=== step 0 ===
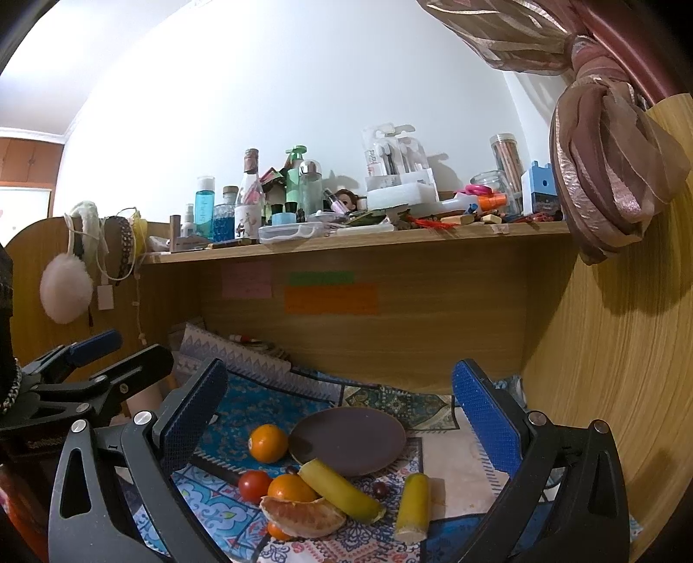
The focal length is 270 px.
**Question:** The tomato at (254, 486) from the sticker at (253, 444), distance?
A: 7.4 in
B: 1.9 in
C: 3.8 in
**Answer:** C

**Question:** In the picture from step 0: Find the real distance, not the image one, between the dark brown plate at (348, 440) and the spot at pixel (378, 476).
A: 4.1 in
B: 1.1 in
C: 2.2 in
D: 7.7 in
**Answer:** A

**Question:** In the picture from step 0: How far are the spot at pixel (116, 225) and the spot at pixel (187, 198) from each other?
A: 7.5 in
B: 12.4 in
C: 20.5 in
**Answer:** B

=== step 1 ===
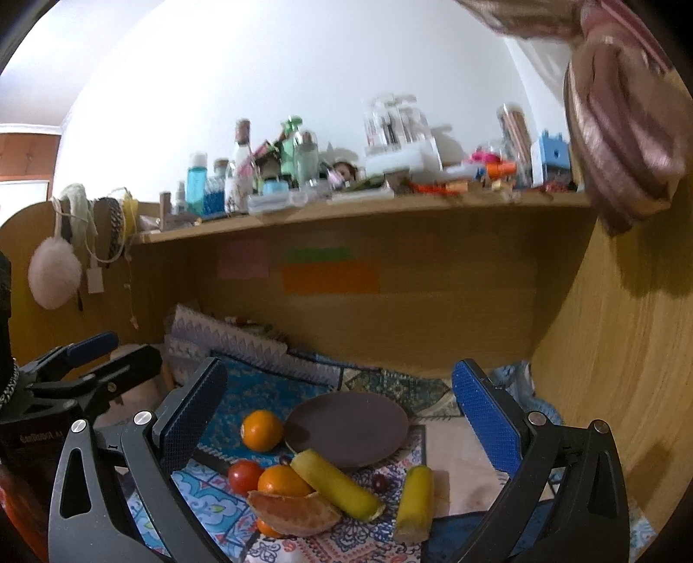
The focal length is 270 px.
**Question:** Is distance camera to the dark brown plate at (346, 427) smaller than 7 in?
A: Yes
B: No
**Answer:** B

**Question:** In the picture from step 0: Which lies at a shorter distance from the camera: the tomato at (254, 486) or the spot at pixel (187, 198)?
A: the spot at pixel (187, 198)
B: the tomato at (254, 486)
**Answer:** B

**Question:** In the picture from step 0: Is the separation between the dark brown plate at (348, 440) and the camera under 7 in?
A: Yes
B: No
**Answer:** B

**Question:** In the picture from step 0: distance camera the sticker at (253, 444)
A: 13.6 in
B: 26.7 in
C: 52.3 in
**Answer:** A

